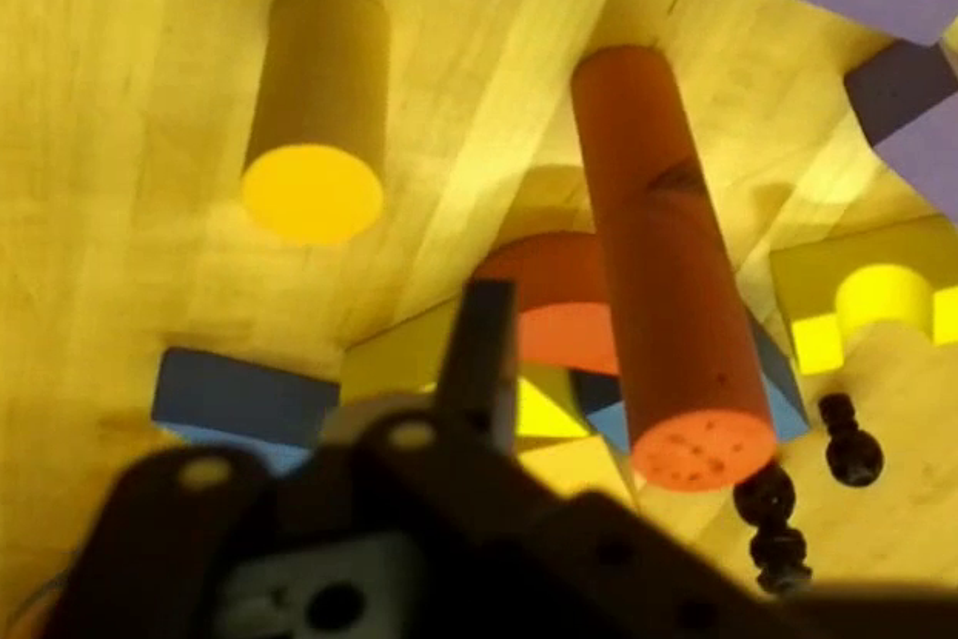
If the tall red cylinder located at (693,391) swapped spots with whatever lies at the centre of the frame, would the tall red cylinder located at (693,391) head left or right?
left

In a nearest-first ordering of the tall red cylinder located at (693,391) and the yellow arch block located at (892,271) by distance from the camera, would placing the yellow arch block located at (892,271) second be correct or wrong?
correct

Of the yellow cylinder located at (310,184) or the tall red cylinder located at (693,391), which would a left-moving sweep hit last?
the yellow cylinder

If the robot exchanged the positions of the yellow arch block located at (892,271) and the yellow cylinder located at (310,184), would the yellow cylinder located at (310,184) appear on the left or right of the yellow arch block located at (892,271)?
right

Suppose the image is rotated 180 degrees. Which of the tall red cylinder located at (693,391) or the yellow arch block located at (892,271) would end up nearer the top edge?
the tall red cylinder

